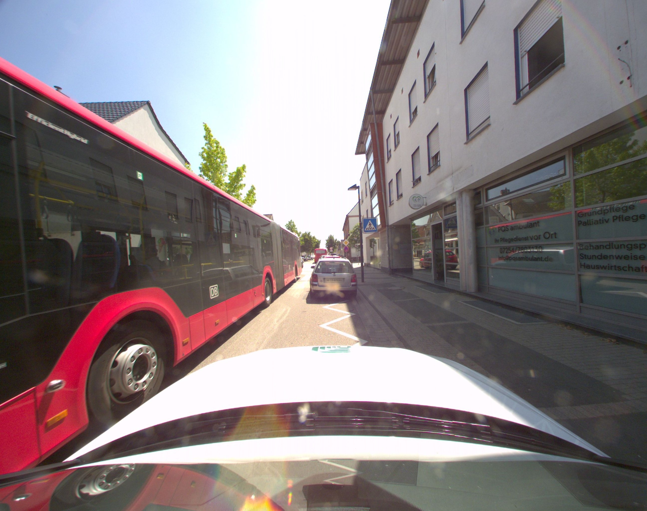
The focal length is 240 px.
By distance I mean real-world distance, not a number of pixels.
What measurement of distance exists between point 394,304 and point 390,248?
901cm

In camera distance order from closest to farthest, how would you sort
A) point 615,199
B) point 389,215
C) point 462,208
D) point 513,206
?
point 615,199 < point 462,208 < point 513,206 < point 389,215

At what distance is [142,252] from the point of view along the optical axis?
275 cm

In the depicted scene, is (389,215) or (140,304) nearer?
(140,304)

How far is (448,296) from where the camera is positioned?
7.42 m

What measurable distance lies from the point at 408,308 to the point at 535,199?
19.9 ft

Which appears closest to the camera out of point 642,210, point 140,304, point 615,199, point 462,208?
point 140,304

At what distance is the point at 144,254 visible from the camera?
2.72 metres

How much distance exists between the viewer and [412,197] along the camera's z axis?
964 cm

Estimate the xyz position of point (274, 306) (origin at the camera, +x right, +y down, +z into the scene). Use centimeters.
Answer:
(-164, 162, 750)

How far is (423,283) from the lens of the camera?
417 inches

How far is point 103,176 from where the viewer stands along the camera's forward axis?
7.99 ft

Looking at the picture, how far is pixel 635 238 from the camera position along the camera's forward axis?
349cm

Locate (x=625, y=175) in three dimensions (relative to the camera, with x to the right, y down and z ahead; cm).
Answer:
(536, -140, 437)

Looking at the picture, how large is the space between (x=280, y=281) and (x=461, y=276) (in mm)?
6308

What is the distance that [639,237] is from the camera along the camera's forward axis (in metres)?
3.46

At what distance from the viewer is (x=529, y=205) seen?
9264mm

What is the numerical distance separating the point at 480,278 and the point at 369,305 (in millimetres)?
3504

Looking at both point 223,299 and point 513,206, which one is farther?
point 513,206

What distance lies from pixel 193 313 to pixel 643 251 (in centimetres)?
644

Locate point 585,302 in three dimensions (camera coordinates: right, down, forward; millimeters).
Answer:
(4567, 841, 4294)

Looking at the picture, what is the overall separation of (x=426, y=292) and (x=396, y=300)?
1.52 metres

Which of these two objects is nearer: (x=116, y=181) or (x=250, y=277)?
(x=116, y=181)
